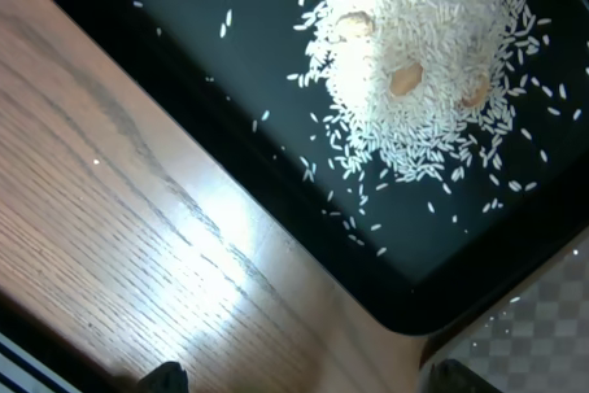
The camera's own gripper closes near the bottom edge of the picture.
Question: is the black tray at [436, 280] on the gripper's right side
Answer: Yes.

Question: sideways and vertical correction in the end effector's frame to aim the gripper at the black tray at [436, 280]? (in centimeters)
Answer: Right by 7.6 centimetres / down by 6.0 centimetres.

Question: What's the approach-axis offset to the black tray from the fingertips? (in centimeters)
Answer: About 13.7 centimetres.

